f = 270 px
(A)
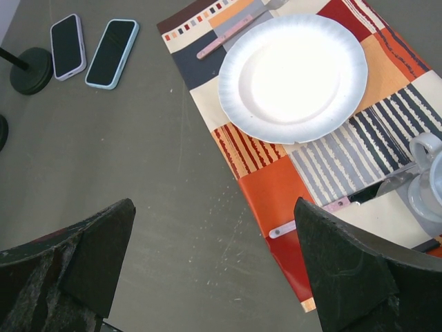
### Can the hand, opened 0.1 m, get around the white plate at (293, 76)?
No

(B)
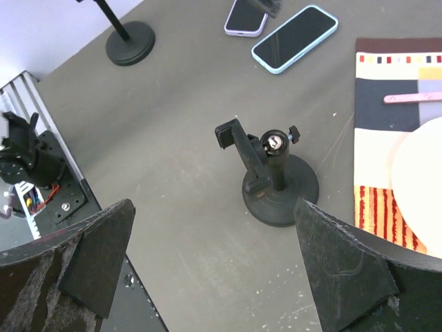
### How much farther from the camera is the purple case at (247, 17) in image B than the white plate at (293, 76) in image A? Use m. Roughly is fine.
0.12

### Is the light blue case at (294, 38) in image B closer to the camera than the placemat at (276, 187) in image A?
No

